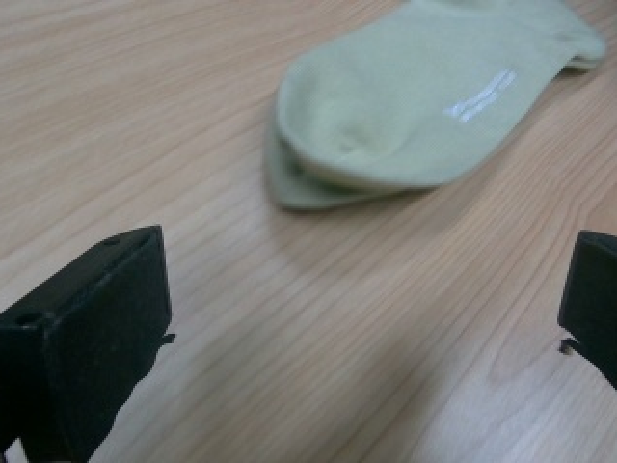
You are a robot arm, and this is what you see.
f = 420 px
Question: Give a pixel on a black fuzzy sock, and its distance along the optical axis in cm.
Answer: No black fuzzy sock in view, so I can't say.

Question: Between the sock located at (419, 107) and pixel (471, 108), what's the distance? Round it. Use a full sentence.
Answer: Measured point to point, the sock located at (419, 107) and pixel (471, 108) are 2 centimeters apart.

